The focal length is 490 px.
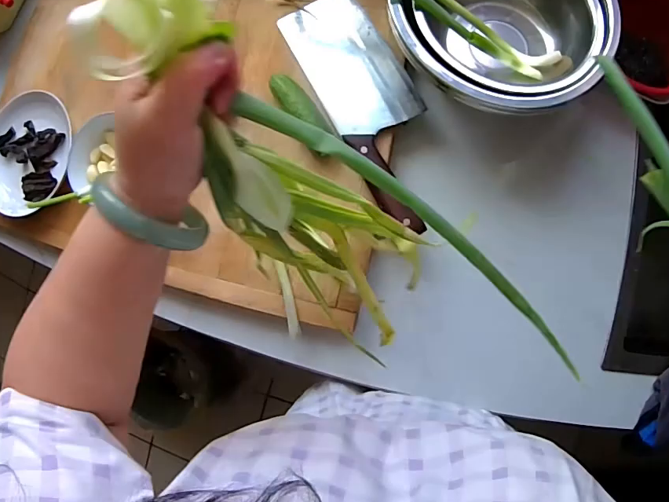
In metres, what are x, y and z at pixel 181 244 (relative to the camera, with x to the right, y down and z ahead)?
(-0.087, -0.002, 0.268)

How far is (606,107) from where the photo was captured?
0.485 meters

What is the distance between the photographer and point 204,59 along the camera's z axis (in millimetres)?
206

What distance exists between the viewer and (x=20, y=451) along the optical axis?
21.3 cm

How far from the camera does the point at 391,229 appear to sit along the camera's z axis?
355mm

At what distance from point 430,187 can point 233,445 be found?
0.346 metres

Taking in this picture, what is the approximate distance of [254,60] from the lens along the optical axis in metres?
0.546

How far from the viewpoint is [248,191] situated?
26.1 centimetres

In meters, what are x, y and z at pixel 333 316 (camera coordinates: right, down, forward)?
(-0.001, 0.070, 0.510)

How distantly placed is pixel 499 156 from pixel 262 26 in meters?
0.322

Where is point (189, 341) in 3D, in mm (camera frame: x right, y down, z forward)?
(-366, 242, 1197)

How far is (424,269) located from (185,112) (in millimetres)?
349

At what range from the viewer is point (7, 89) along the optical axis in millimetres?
586

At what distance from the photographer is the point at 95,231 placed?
0.802ft

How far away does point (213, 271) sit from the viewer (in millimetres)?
530

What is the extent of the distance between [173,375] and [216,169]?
102.2 cm
